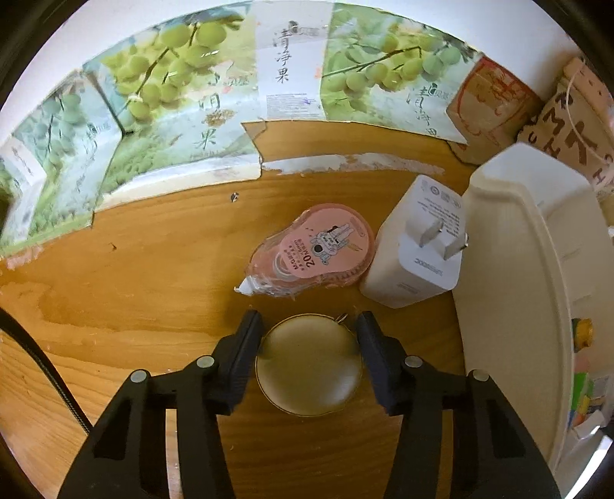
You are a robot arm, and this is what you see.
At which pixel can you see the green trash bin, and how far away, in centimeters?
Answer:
not in this picture
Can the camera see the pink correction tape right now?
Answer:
yes
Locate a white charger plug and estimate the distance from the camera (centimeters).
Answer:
(415, 245), 9cm
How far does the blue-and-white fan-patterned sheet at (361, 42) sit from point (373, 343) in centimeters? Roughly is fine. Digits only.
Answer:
not in view
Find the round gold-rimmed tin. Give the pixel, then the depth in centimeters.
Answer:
(309, 368), 10cm
